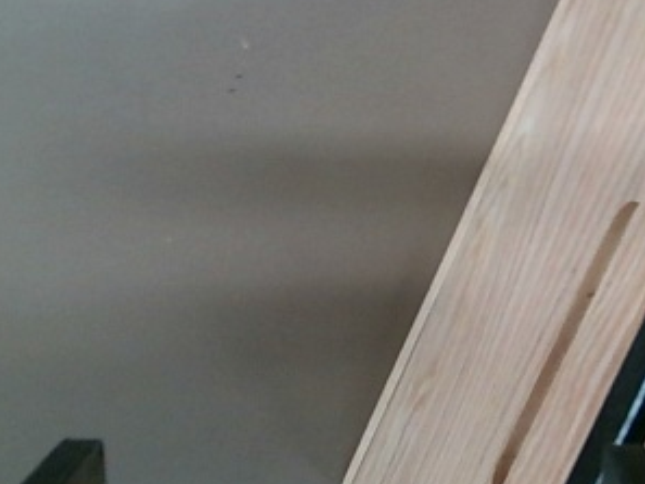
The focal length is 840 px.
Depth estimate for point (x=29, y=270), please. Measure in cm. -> ~43 centimetres
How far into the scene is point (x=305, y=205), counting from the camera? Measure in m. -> ~0.43 metres
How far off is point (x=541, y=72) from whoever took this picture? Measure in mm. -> ~396 millimetres
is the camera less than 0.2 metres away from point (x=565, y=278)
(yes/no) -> No
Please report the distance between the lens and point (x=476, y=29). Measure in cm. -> ~41 centimetres
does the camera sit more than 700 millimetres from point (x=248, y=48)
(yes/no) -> No
